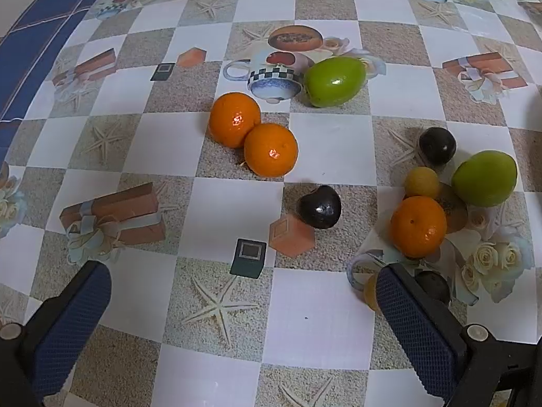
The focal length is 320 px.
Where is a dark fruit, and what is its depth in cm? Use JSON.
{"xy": [320, 208], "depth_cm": 18.6}
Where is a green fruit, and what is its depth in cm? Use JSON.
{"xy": [485, 180], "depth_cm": 16.2}
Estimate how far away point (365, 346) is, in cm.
15.8
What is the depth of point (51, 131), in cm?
29.4
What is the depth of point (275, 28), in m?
0.299
